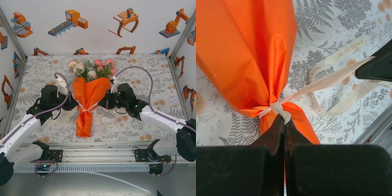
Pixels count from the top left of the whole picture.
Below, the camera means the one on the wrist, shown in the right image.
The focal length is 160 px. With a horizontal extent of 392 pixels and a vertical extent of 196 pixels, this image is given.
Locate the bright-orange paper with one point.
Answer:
[236, 49]

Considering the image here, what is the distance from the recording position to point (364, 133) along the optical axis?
401 millimetres

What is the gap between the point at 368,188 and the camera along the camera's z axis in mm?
29

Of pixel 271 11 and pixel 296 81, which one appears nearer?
pixel 271 11

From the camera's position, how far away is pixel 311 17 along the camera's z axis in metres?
0.372

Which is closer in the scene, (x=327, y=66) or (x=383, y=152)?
(x=383, y=152)

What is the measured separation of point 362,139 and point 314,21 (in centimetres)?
30.2

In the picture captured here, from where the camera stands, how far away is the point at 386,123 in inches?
17.39

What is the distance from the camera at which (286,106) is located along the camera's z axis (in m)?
0.283

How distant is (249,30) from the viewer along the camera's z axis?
0.251 m

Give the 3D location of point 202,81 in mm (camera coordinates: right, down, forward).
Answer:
(-151, -27, 254)

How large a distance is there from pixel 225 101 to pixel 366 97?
34.0cm

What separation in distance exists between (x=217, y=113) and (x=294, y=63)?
0.180 metres

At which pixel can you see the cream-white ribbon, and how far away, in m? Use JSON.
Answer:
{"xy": [329, 79], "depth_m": 0.189}

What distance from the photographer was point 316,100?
350mm

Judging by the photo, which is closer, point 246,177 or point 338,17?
point 246,177

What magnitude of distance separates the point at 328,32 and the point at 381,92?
0.720 ft

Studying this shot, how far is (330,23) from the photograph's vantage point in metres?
0.397

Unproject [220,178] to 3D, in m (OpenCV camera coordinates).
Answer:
(-0.014, 0.015, 0.029)
